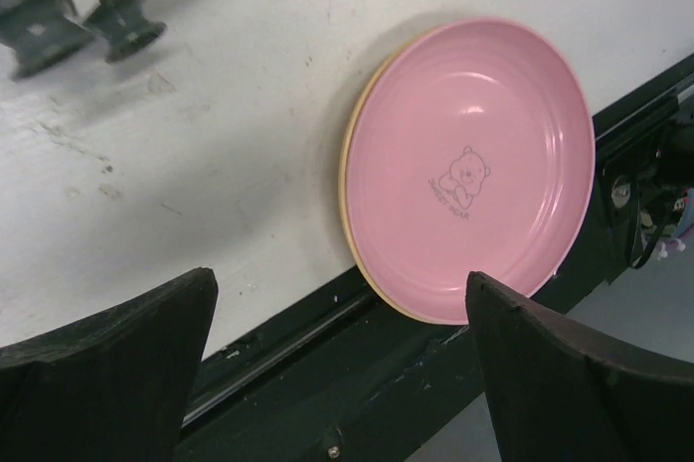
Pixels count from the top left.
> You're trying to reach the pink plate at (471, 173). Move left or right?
right
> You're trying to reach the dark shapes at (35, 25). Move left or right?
left
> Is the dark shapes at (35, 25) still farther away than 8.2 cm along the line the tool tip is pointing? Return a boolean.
false
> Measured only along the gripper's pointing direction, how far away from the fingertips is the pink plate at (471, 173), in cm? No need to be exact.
~15 cm
